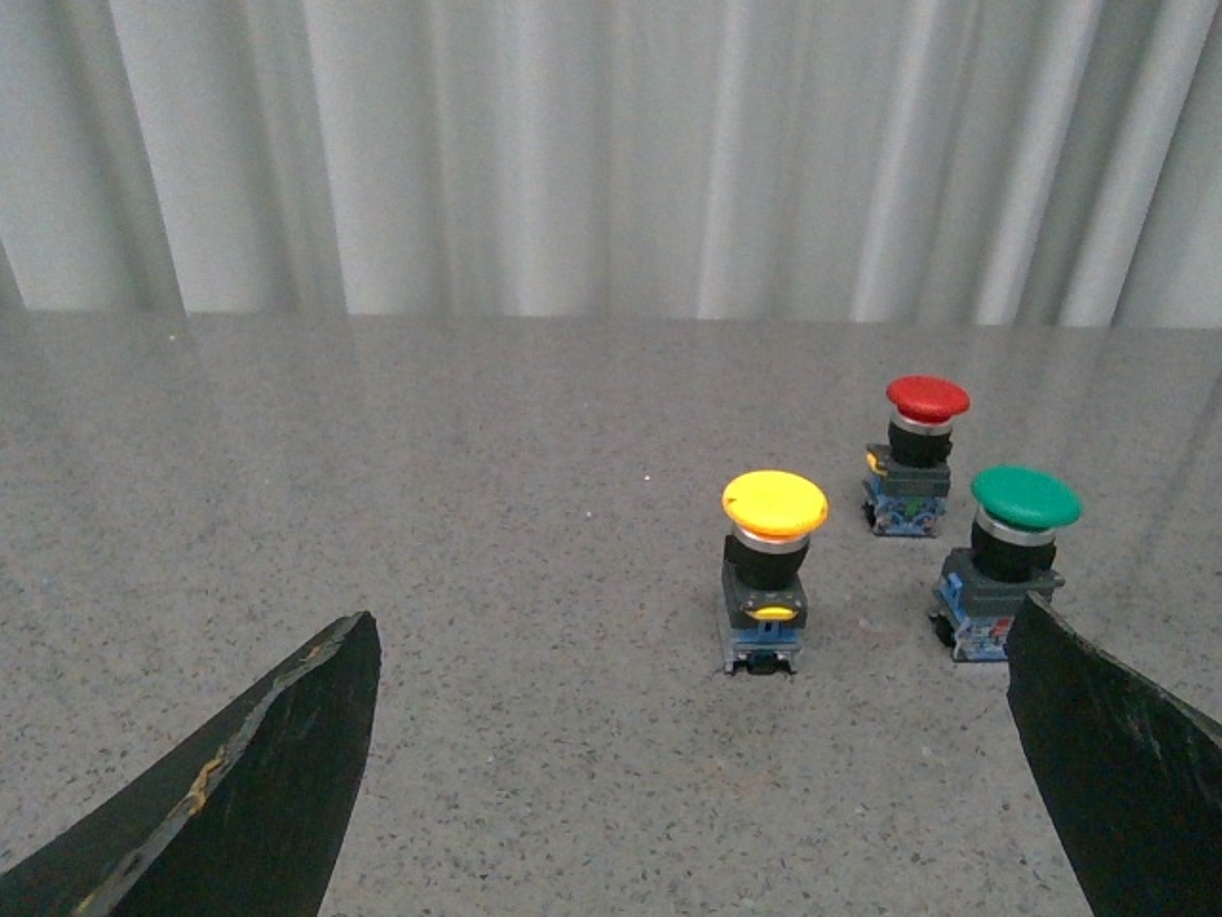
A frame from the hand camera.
The yellow cap located at (774,505) is offset from the green button located at (1024,497), in the camera's directions, by 9.4 cm to the left, 0.3 cm down and 0.4 cm back.
For horizontal centring in the image, the red-capped button located at (927,400) has to move to the left.
